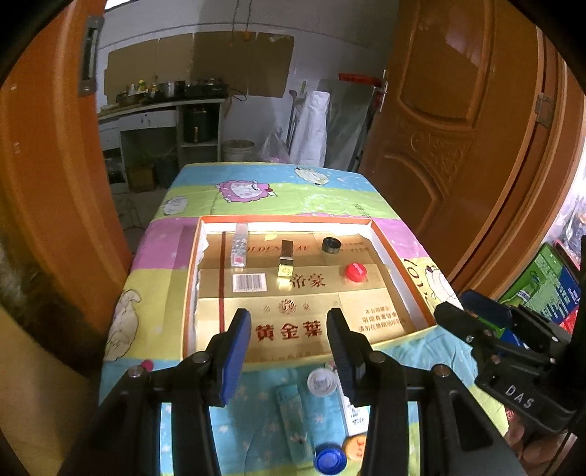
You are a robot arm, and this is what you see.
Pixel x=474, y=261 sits 0.529m from the camera.
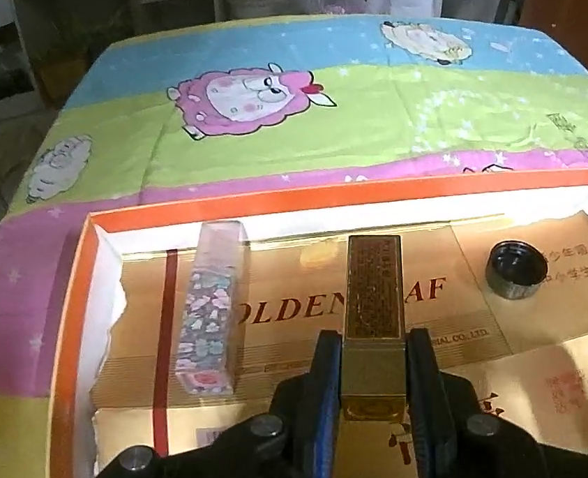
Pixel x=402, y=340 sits 0.111m from the camera.
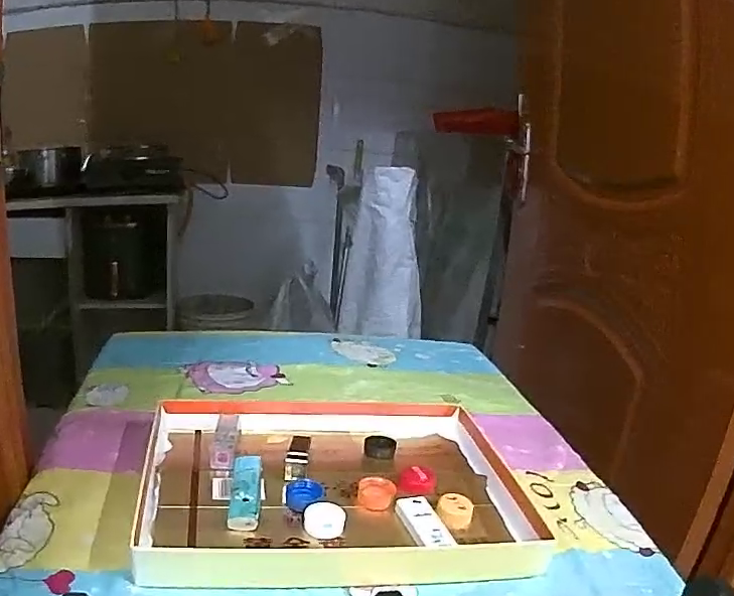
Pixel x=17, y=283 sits 1.881m from the camera.
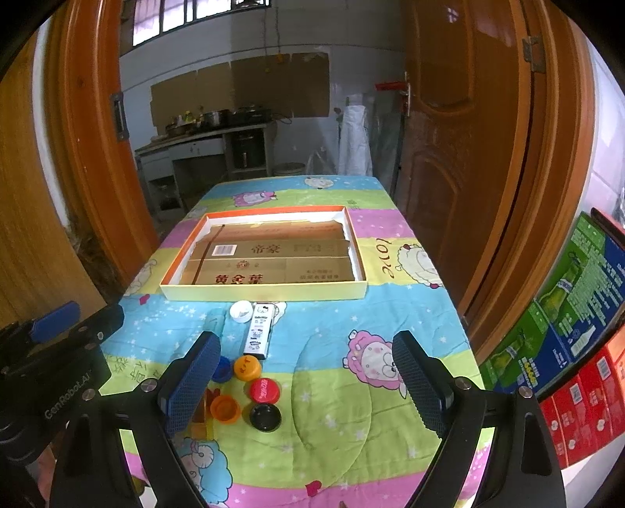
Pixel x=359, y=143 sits 1.431m from the camera.
